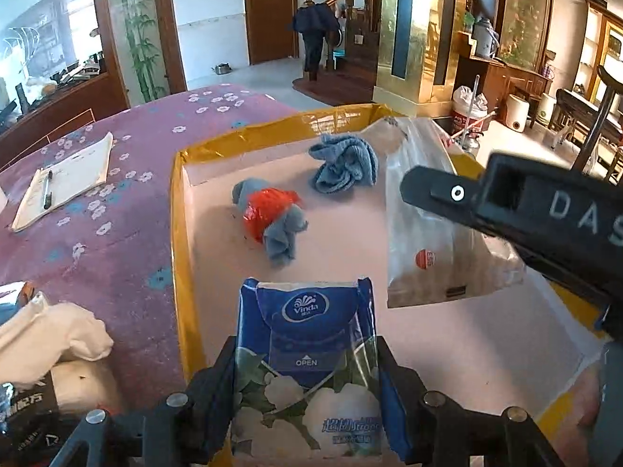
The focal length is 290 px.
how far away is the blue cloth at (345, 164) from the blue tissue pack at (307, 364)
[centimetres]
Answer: 17.7
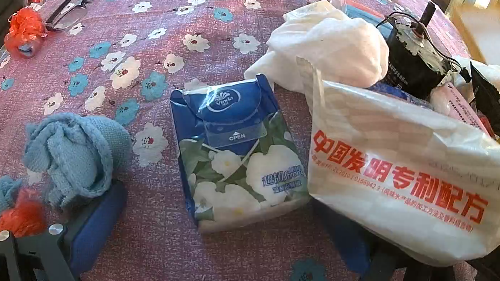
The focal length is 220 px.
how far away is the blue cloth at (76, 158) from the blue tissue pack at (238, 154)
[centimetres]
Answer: 7.4
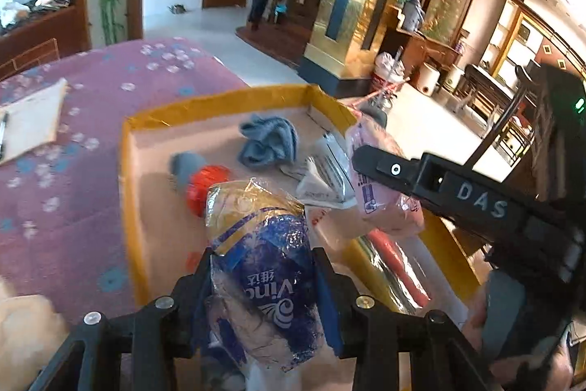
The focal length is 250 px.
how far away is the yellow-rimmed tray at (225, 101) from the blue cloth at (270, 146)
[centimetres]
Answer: 8.1
